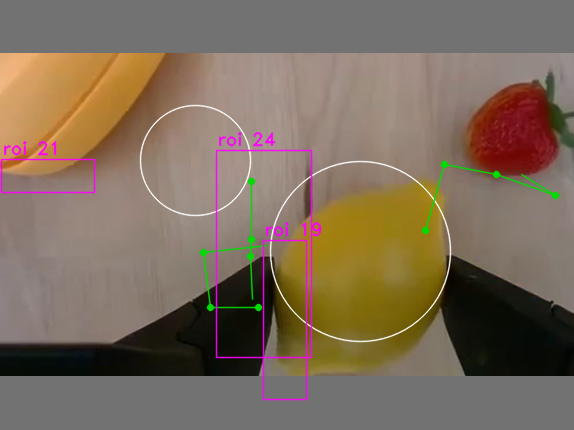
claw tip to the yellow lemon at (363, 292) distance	0.9 in.
